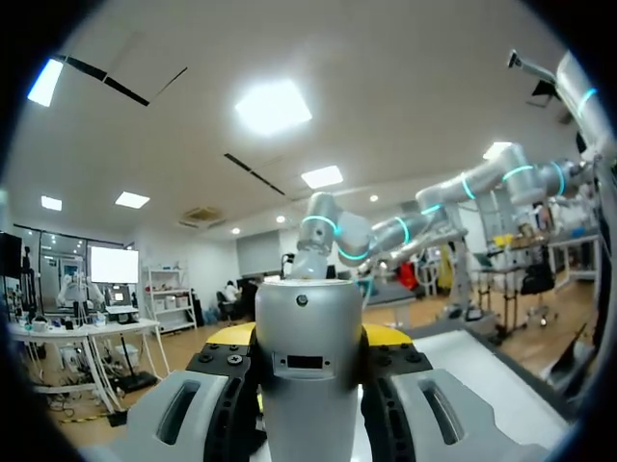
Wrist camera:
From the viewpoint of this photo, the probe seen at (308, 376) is 8 centimetres away.
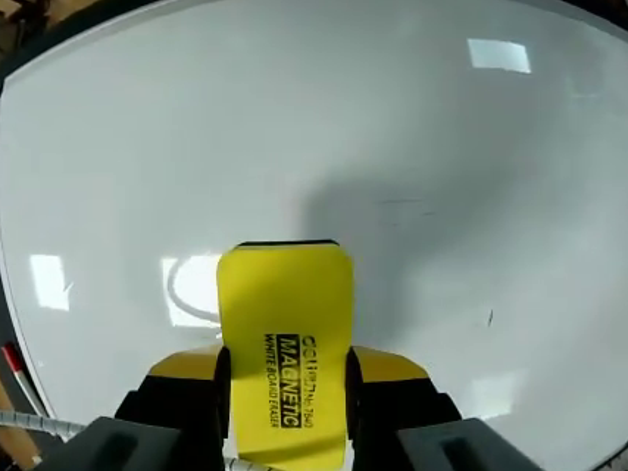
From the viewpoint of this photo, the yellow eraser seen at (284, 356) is 10 centimetres away.
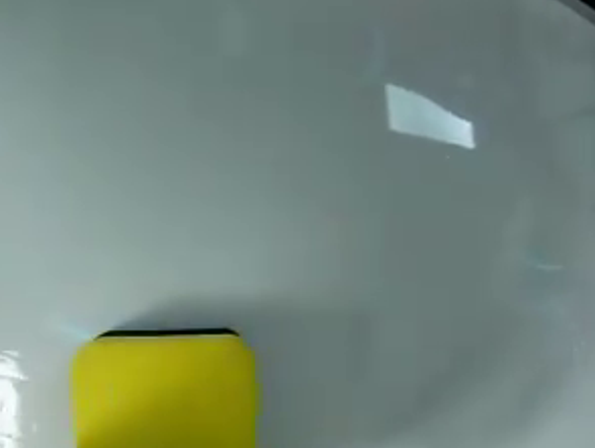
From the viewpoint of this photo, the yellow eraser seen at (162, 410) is 10 centimetres away.
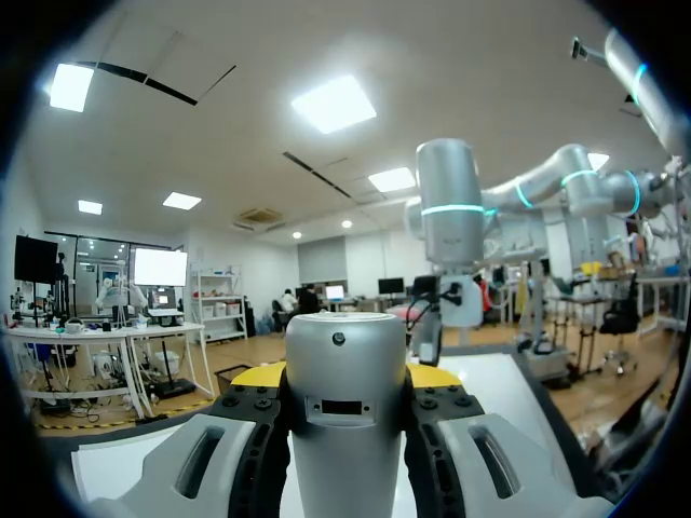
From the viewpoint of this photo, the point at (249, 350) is 365 centimetres away.
